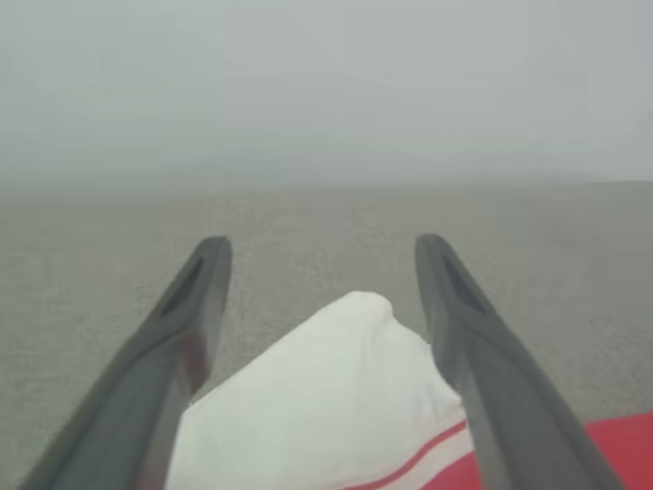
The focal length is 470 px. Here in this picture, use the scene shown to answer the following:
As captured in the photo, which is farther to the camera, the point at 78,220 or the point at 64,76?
the point at 64,76

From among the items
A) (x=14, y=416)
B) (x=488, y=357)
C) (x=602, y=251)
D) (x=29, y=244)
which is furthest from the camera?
(x=602, y=251)

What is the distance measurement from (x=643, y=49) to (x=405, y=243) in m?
0.48

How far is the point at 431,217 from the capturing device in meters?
0.38

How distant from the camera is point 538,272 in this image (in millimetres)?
347

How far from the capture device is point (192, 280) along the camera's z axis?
9.1cm

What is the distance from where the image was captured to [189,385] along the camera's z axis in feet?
0.27

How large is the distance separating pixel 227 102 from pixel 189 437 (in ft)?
1.16

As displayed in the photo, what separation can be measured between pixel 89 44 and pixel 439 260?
0.44 meters

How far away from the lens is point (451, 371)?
82 millimetres

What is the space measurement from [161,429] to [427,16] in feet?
1.64

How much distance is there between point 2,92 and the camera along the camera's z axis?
420 millimetres

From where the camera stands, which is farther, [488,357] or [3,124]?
[3,124]

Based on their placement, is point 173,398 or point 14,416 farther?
point 14,416

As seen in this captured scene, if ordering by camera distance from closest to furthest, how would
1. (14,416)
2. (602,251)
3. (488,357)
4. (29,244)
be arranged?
(488,357), (14,416), (29,244), (602,251)

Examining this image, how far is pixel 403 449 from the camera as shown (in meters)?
0.23

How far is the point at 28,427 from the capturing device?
0.21 metres

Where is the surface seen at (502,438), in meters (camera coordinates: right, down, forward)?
(0.024, 0.026, 0.064)

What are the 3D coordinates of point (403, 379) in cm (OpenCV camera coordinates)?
(4.1, 7.1, 25.4)

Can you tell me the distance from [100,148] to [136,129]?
43 mm

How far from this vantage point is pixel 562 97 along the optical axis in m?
0.59

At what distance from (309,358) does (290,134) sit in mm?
330

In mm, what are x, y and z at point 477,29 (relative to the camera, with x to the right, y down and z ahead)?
(166, -239, 494)
